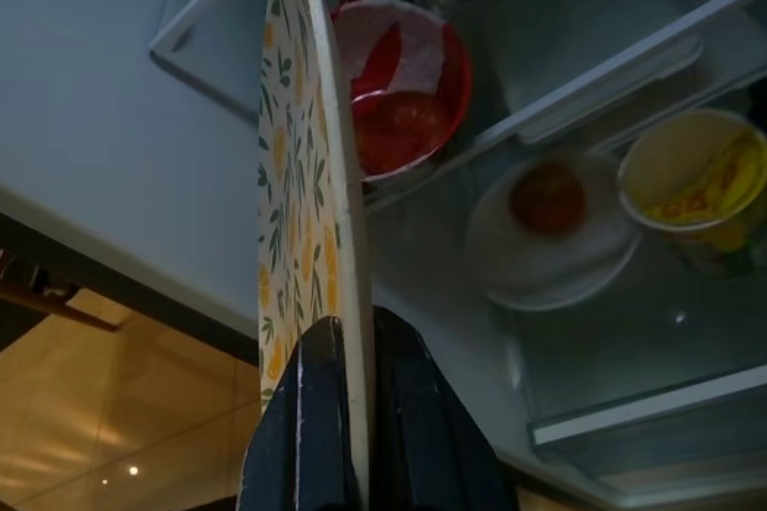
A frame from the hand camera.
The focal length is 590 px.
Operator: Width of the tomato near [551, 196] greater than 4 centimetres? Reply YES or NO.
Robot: YES
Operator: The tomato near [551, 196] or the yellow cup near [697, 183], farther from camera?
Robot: The tomato is the more distant one.
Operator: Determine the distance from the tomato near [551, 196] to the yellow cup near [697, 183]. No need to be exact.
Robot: Best guess: 0.13 metres.
